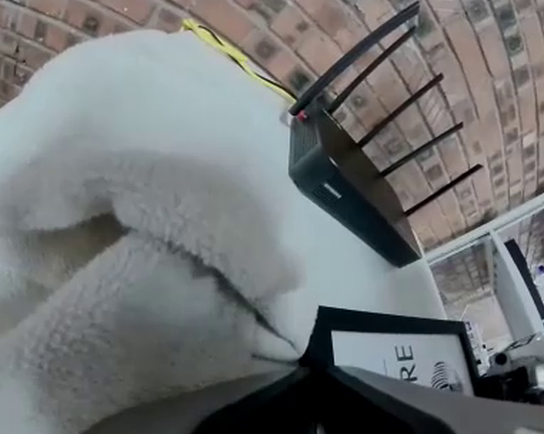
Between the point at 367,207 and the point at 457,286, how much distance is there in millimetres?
1289

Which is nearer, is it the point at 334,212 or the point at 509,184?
the point at 334,212

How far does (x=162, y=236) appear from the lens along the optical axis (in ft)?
0.313

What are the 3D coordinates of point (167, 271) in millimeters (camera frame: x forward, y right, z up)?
(89, -46, -22)

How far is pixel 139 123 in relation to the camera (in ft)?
0.419

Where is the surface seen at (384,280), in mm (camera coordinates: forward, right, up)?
(242, 144, -79)

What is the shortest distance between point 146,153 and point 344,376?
0.154m

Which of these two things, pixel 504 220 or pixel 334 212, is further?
pixel 504 220

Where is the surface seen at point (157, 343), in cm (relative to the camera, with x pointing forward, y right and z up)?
(7.1, -4.6, -4.5)

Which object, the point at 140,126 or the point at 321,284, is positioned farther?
the point at 321,284

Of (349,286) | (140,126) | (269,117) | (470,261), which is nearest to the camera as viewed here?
(140,126)

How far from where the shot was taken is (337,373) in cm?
7.9

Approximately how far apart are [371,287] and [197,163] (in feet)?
0.665

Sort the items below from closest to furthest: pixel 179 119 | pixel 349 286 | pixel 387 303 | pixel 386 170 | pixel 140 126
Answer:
pixel 140 126, pixel 179 119, pixel 349 286, pixel 387 303, pixel 386 170

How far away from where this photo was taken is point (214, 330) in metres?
0.087

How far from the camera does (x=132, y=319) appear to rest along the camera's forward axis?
0.070 m

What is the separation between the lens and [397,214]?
28.9 cm

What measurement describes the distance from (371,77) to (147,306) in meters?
0.478

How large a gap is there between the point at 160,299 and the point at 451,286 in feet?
4.655

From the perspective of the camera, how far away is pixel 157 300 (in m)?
0.080

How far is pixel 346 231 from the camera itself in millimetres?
238

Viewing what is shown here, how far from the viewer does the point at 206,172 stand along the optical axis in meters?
0.140

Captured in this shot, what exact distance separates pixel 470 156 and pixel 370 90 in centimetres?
33.6
